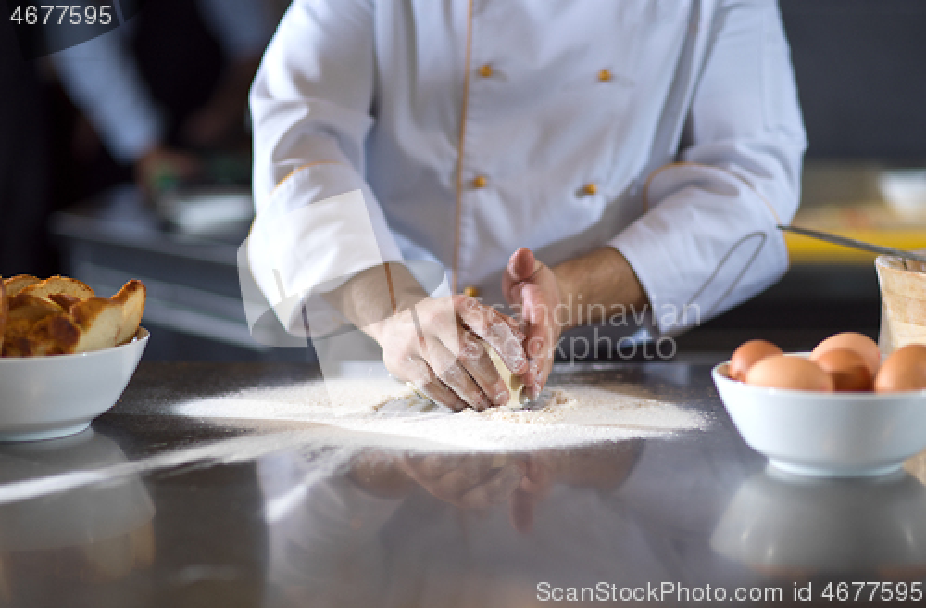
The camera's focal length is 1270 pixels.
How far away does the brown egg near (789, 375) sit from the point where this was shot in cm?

roughly 79.8 cm

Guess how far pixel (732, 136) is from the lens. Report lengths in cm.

roughly 127.7 cm

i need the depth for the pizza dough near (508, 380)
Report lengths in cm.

roughly 100.6 cm

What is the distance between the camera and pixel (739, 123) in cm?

roughly 127.1 cm

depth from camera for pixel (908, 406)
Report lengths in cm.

roughly 78.8 cm

